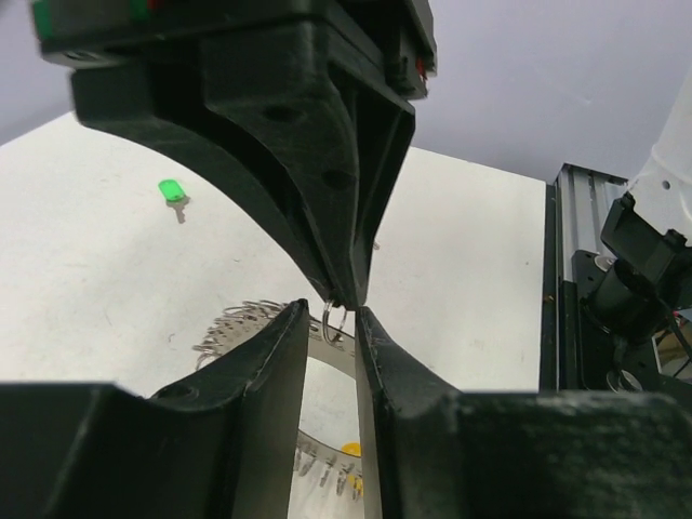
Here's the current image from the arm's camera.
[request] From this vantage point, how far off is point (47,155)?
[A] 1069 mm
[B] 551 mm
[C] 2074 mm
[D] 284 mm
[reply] B
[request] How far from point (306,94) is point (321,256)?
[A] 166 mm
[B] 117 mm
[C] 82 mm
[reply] C
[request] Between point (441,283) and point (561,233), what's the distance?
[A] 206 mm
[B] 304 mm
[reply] A
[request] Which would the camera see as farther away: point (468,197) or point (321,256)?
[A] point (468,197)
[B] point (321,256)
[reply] A
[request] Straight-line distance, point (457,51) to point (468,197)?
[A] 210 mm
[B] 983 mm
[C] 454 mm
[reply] A
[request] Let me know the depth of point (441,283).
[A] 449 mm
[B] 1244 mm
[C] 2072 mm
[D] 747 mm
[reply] A
